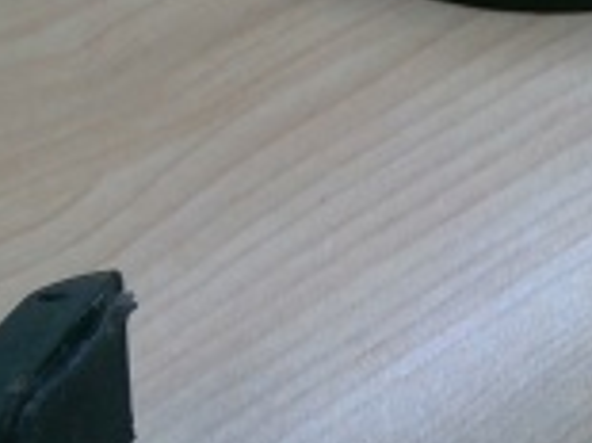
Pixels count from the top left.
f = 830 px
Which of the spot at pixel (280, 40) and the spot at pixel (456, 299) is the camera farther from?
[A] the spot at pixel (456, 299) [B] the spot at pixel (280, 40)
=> [B] the spot at pixel (280, 40)
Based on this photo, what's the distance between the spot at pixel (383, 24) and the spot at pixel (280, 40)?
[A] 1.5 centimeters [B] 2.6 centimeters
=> [B] 2.6 centimeters
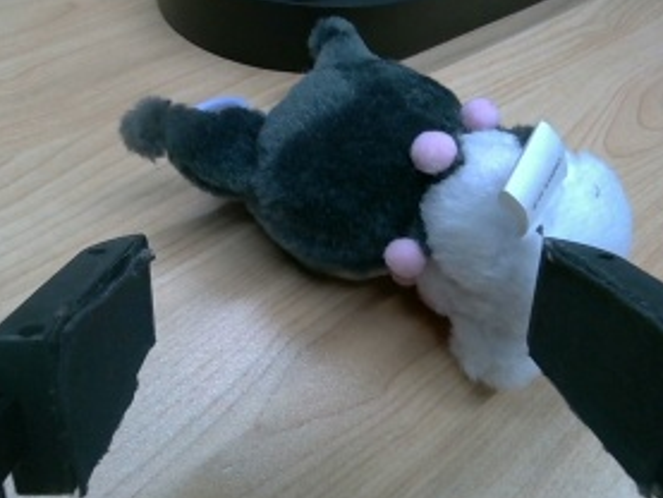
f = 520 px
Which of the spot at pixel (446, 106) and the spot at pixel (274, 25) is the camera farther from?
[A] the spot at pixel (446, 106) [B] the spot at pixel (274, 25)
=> [B] the spot at pixel (274, 25)
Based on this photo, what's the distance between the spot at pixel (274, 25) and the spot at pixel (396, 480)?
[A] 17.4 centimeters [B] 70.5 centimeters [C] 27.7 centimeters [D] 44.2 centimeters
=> [A] 17.4 centimeters
